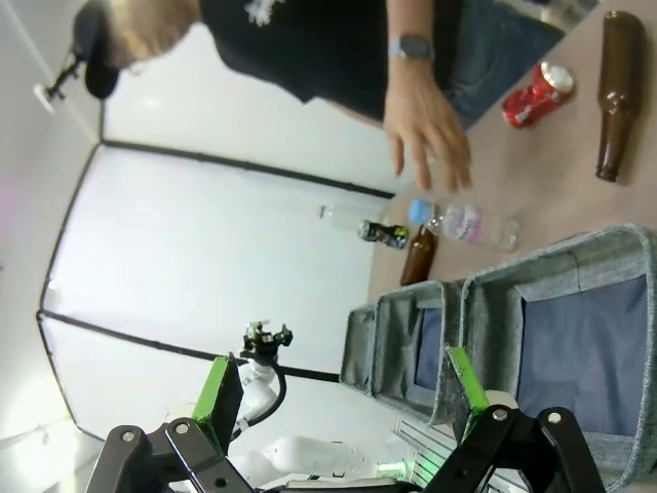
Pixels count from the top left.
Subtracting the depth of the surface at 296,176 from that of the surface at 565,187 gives -1.31 metres.
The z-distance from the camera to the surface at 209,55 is 1.25 metres.
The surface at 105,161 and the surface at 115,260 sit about 0.52 metres from each other.
